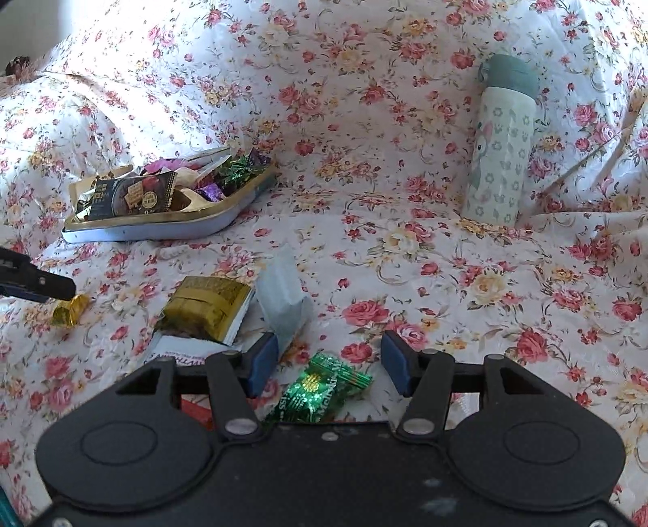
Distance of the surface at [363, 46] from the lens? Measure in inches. 10.5 in.
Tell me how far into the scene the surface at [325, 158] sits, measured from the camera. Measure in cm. 40.7 cm.
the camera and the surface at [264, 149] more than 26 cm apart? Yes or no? Yes.
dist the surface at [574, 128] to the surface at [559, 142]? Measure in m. 0.027 m.
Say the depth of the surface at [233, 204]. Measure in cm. 28.6 cm.
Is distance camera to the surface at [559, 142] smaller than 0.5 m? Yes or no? Yes.
